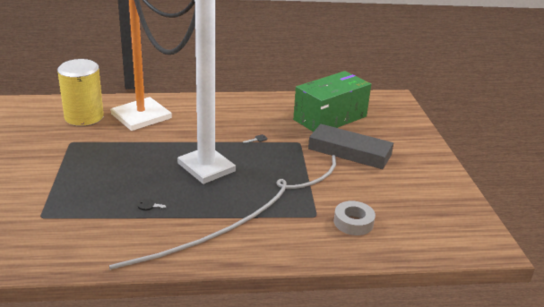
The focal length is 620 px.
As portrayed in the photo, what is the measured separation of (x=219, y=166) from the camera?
103.1 centimetres

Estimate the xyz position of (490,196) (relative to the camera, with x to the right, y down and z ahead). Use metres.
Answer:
(0.793, 0.156, 2.289)

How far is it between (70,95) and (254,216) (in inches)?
17.15

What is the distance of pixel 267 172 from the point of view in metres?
1.049

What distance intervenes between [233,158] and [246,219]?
17.9 centimetres

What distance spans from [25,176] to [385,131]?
2.158 feet

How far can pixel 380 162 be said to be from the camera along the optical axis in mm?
1070

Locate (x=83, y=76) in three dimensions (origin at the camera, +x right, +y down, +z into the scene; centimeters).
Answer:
(-34.0, -13.9, 109.9)

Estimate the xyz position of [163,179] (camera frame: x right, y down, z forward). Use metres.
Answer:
(-0.179, 0.043, 1.016)

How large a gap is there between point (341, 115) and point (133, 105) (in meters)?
0.406

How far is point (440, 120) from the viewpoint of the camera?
9.108ft

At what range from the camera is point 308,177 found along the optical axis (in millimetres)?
1043

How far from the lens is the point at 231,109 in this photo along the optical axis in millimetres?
1239

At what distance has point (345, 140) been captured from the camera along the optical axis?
1101mm

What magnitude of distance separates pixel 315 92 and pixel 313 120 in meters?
0.052

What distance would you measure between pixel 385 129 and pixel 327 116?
123 mm

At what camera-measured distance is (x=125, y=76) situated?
286.2 cm

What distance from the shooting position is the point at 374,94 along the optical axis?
4.357 ft
